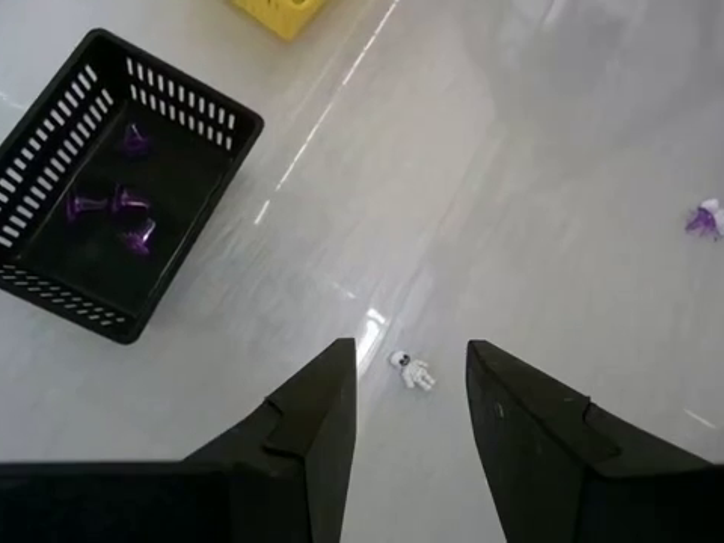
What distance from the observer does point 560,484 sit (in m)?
0.06

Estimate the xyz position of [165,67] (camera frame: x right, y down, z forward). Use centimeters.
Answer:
(-11.7, -12.1, 29.1)

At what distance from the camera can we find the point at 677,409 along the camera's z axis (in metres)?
0.39

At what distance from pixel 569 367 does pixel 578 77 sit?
255mm

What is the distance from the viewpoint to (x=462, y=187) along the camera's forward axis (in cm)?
38.3

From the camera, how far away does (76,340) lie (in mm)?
302

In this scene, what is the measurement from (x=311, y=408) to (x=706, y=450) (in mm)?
449

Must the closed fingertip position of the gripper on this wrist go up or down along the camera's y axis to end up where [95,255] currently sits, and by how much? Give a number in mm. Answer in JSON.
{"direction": "up", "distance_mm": 30}

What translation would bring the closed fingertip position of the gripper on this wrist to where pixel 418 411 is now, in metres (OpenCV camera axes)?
(0.028, 0.078, 0.233)

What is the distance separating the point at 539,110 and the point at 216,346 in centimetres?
32.2

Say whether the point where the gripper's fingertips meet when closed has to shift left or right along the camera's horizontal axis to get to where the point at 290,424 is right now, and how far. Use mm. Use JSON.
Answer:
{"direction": "left", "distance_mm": 22}

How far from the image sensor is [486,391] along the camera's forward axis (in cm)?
9.1

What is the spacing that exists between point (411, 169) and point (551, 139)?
132 millimetres

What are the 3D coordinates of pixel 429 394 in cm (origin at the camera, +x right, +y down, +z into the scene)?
(4.8, 8.8, 34.7)

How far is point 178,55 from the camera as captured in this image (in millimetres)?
351

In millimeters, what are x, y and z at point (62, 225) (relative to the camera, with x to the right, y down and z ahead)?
(-188, -29, 307)

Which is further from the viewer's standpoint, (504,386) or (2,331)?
(2,331)

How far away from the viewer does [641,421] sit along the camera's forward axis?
38.2cm

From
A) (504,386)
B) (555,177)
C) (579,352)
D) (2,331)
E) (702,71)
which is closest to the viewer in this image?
(504,386)

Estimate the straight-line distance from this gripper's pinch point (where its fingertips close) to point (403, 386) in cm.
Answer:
24.3

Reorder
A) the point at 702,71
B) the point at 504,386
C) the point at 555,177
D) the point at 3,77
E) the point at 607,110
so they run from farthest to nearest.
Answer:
the point at 702,71 → the point at 607,110 → the point at 555,177 → the point at 3,77 → the point at 504,386

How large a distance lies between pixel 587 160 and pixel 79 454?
0.43m

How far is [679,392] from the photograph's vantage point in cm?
39.5

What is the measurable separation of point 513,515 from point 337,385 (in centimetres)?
3.6

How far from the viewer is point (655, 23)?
465 mm

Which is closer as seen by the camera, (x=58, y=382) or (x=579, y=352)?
(x=58, y=382)

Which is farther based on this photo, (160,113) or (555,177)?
(555,177)
